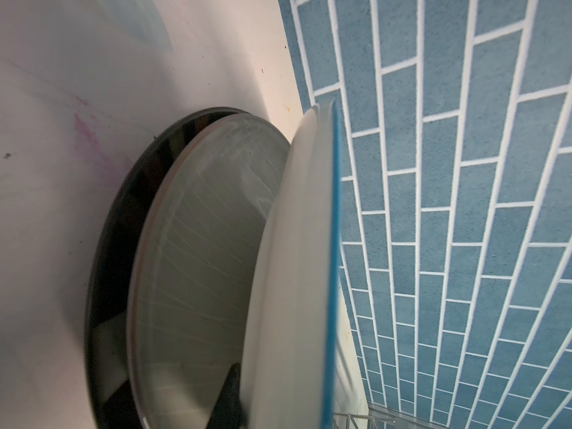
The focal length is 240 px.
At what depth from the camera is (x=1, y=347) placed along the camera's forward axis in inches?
2.61

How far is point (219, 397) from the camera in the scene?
0.060m

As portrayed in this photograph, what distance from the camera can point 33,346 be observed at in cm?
7.3

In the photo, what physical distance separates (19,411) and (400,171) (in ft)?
1.349

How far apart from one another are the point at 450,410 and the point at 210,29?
0.951 meters

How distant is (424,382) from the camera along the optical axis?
2.117 feet

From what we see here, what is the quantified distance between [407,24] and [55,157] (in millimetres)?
335

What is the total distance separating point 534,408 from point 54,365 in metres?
0.854

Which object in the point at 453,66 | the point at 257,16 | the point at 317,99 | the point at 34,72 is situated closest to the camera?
the point at 34,72

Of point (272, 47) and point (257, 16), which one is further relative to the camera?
point (272, 47)

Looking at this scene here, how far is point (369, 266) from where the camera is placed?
0.488 m

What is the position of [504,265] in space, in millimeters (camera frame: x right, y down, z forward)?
(324, 73, 398)

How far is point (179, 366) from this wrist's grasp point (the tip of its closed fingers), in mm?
36

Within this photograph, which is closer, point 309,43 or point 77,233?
point 77,233

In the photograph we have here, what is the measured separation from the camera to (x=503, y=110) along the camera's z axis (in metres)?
0.302

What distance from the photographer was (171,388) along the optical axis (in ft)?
0.259

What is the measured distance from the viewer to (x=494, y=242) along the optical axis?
1.261 feet

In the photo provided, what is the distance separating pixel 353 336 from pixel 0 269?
697 mm

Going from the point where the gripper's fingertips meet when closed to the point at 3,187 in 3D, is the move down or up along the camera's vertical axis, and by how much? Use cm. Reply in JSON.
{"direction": "up", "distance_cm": 6.7}

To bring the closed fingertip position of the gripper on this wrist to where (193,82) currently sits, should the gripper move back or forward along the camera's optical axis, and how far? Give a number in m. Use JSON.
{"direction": "forward", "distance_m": 0.068}

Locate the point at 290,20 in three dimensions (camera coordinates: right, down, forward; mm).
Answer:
(2, -217, 313)

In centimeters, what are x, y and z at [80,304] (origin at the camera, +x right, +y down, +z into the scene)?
(-8.5, 3.4, 8.8)

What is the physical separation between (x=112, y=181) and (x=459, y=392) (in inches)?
33.14

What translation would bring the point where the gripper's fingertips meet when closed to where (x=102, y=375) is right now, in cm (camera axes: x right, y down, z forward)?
(-5.2, -0.7, -1.7)

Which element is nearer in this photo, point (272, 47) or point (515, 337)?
point (272, 47)

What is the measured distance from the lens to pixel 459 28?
0.908 ft

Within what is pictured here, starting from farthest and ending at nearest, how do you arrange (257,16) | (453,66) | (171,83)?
1. (453,66)
2. (257,16)
3. (171,83)
